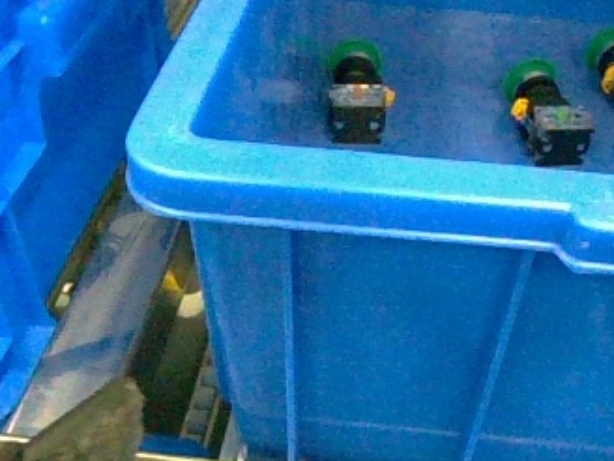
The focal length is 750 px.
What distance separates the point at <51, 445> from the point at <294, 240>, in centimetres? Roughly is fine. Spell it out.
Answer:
twelve centimetres
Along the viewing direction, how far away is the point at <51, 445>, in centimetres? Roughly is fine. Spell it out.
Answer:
nine centimetres
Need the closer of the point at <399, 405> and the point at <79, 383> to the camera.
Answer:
the point at <399, 405>
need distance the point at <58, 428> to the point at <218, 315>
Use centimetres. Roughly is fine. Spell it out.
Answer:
fifteen centimetres
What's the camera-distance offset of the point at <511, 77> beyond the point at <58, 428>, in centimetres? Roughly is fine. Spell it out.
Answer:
forty-three centimetres
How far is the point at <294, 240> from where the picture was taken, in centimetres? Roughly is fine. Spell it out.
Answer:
twenty-one centimetres
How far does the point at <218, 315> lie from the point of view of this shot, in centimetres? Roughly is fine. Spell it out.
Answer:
twenty-four centimetres
